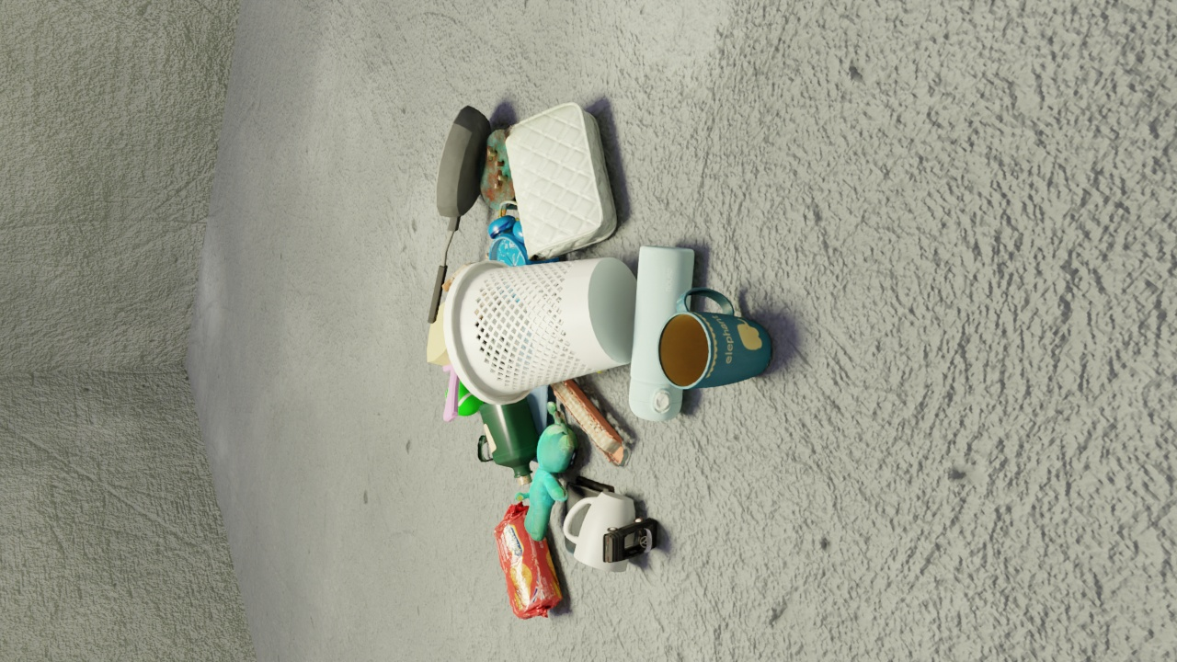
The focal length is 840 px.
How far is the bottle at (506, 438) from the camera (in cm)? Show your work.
Edge pixels: (517, 402), (517, 479)
Physical size ~ 11.5 cm
Size in the image = 479 - 402 = 77 px
Distance from the camera = focal length * physical size / size in the image = 840 * 11.5 / 77 = 125.5 cm
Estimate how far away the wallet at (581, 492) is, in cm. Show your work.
Edge pixels: (612, 485), (567, 550)
Physical size ~ 11.0 cm
Size in the image = sqrt((612 - 567)**2 + (550 - 485)**2) = 79 px
Distance from the camera = focal length * physical size / size in the image = 840 * 11.0 / 79 = 117.0 cm
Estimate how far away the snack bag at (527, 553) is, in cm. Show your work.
Edge pixels: (516, 502), (545, 617)
Physical size ~ 17.9 cm
Size in the image = sqrt((545 - 516)**2 + (617 - 502)**2) = 119 px
Distance from the camera = focal length * physical size / size in the image = 840 * 17.9 / 119 = 126.4 cm
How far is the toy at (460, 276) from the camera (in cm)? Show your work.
Edge pixels: (442, 300), (503, 263)
Physical size ~ 11.5 cm
Size in the image = sqrt((503 - 442)**2 + (300 - 263)**2) = 71 px
Distance from the camera = focal length * physical size / size in the image = 840 * 11.5 / 71 = 136.1 cm
